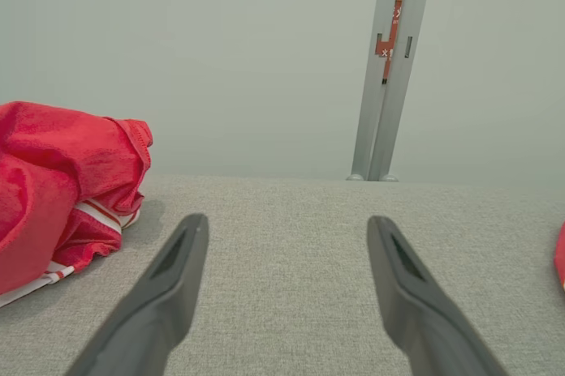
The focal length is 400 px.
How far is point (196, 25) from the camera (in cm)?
64.2
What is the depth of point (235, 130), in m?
0.729
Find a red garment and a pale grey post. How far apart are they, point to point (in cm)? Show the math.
Red garment: pixel (42, 157), depth ≈ 27.4 cm
Pale grey post: pixel (414, 22), depth ≈ 64.9 cm
Gap in the image plane ≈ 47.8 cm
Depth gap = 64.9 − 27.4 = 37.5 cm
Total distance = √(gap in the image plane² + depth gap²) = √(47.8² + 37.5²) = 60.8 cm
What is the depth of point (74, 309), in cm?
26.8
